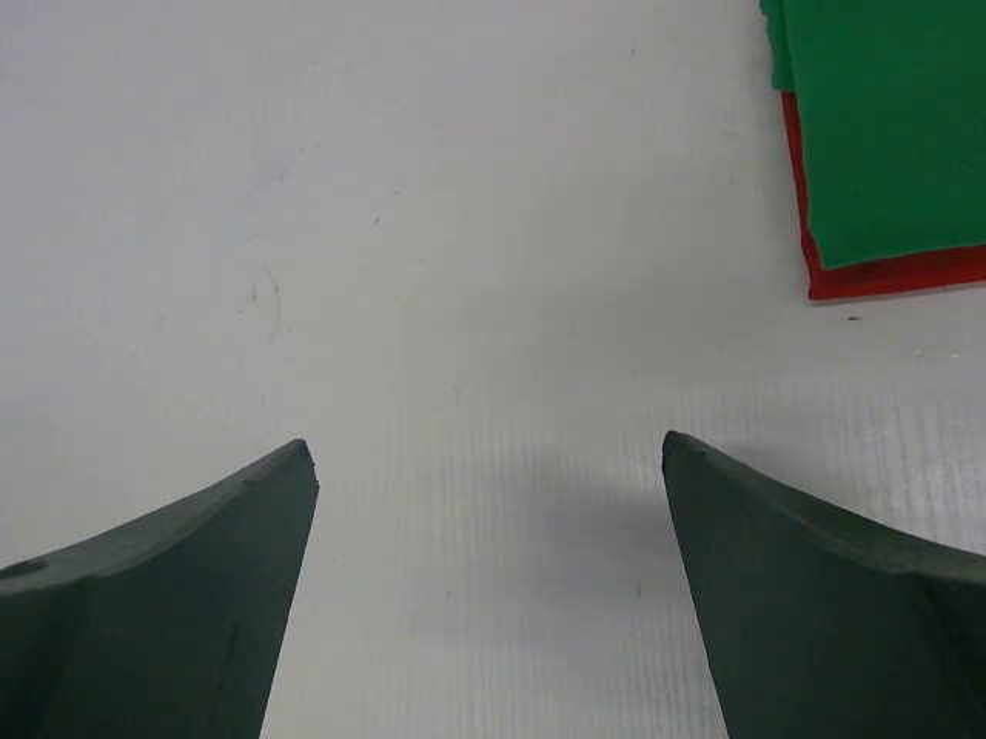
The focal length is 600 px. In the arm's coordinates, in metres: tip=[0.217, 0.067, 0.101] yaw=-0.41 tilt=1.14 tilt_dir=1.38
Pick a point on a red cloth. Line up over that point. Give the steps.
Red cloth: pixel (946, 268)
Spot straight below the gripper: (595, 468)
Error right in the picture ~ 0.117 m
Error up in the picture ~ 0.057 m
Picture right, in the arm's axes = (cos(yaw), sin(yaw)) = (cos(-0.41), sin(-0.41)) = (0.917, -0.399)
Picture up, in the arm's axes = (-sin(yaw), cos(yaw)) = (0.399, 0.917)
Move = error right * picture right + error up * picture up = 0.117 * (0.917, -0.399) + 0.057 * (0.399, 0.917) = (0.130, 0.006) m
Goal = tip + move = (0.217, 0.067) + (0.130, 0.006) = (0.347, 0.073) m
Length of the move = sqrt(0.130**2 + 0.006**2) = 0.130 m
Lined up already (within 0.02 m)? 0.130 >= 0.02, so no
